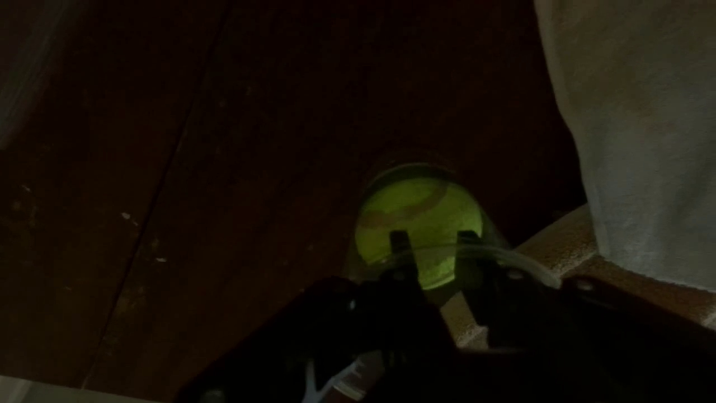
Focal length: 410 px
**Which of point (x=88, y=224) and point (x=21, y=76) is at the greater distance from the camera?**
Point (x=88, y=224), it's more distant.

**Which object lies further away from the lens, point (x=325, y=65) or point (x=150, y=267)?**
Point (x=150, y=267) sits farther back.

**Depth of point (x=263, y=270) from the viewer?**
It's about 27.3 centimeters away.

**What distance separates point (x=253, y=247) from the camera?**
About 25.9 centimeters from the camera.

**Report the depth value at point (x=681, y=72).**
About 18.3 centimeters.

